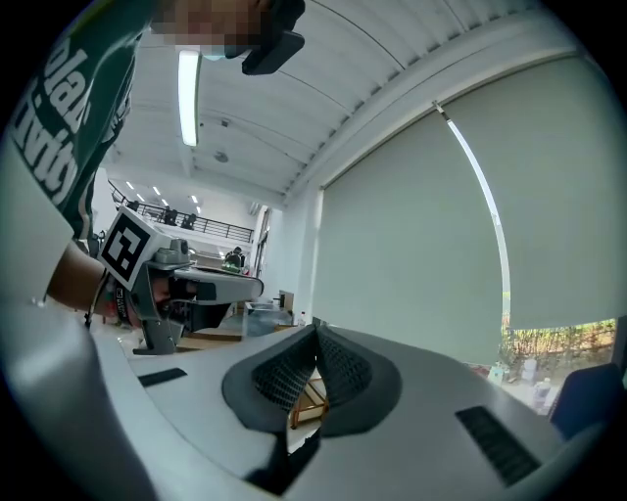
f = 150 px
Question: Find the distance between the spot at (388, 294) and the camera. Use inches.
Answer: 45.0 in

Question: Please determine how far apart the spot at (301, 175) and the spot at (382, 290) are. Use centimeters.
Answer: 253.3 cm

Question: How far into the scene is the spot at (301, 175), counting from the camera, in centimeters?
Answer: 274.5 cm

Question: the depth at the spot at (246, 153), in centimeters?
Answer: 232.3 cm

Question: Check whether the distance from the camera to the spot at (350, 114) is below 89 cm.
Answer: nope

